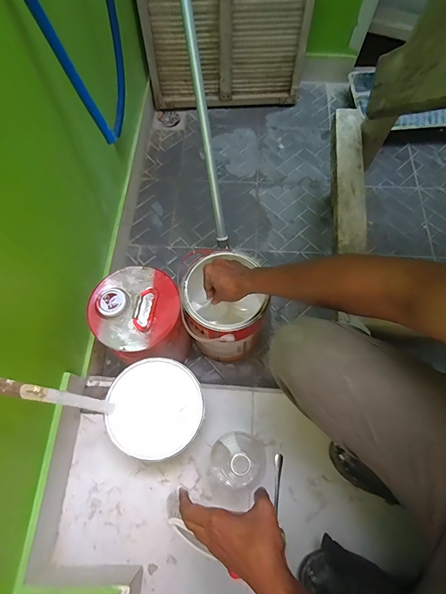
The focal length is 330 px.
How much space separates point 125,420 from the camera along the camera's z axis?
557 mm

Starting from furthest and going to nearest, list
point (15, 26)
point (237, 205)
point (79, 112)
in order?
point (237, 205) > point (79, 112) > point (15, 26)

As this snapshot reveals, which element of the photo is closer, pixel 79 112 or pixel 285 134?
pixel 79 112

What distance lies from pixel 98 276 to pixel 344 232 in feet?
1.755

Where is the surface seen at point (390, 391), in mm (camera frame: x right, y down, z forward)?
(180, 101, 358)

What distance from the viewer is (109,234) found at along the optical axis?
2.665 ft

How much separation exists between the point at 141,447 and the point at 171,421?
0.200 ft

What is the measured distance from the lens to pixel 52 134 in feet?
1.869

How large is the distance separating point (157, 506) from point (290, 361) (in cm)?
45.3

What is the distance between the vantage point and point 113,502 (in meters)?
0.634

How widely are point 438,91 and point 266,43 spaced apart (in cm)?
79.8

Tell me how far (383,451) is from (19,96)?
694mm

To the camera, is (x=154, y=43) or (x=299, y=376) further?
(x=154, y=43)

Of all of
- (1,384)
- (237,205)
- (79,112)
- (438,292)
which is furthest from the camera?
(237,205)

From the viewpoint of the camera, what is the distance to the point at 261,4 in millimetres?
938

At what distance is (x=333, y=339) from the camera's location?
1.273ft

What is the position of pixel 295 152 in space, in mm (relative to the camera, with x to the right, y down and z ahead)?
(238, -474, 1090)

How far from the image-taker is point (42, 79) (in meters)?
0.515

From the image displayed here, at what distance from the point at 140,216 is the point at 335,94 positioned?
0.831 meters

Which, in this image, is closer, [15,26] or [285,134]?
[15,26]

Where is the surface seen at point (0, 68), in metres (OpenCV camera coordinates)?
(-0.314, -0.323, 0.471)

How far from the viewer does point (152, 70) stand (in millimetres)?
1068

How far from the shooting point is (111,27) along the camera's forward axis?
0.682m
